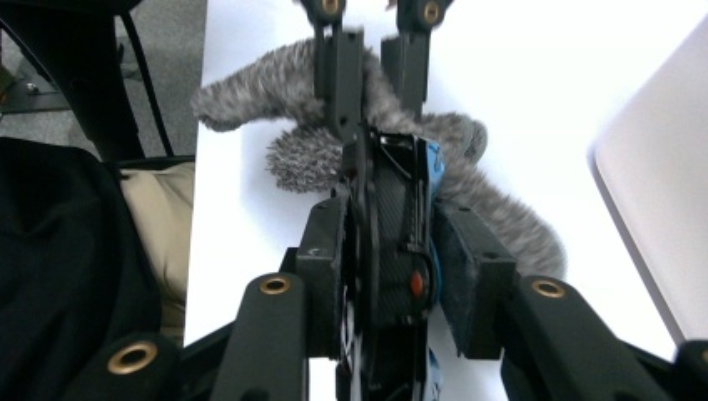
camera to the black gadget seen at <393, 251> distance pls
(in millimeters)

82 mm

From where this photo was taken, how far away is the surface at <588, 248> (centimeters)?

23.0 cm

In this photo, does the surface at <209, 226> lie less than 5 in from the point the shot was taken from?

no

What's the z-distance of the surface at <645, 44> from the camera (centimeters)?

33.5 cm

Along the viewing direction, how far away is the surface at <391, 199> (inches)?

3.3 in

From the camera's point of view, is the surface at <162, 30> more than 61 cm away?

yes

